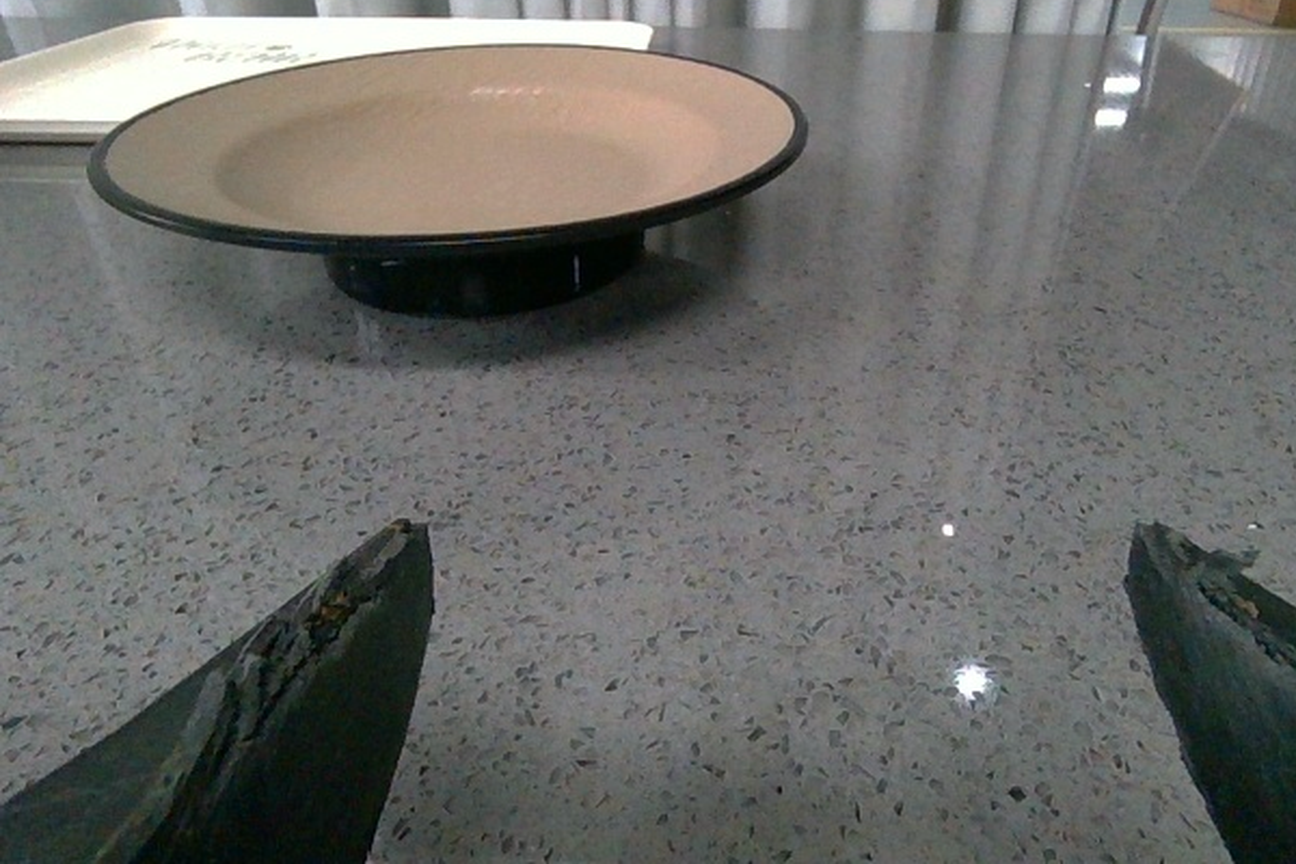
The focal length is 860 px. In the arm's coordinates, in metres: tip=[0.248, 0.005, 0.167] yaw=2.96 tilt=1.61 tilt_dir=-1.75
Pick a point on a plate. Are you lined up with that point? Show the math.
Plate: at (424, 167)
Where the gripper would land if lowered straight down: (755, 845)
Error right in the picture ≈ -0.113 m
Error up in the picture ≈ 0.245 m
Picture right, in the arm's axes = (cos(yaw), sin(yaw)) = (cos(2.96), sin(2.96)) = (-0.984, 0.181)
Picture up, in the arm's axes = (-sin(yaw), cos(yaw)) = (-0.181, -0.984)
Move = error right × picture right + error up × picture up = -0.113 × (-0.984, 0.181) + 0.245 × (-0.181, -0.984) = (0.067, -0.262) m
Goal = tip + move = (0.248, 0.005) + (0.067, -0.262) = (0.315, -0.257) m
Length of the move = √(0.067² + (-0.262)²) = 0.270 m
Lined up (within 0.02 m)? 0.270 ≥ 0.02, so no
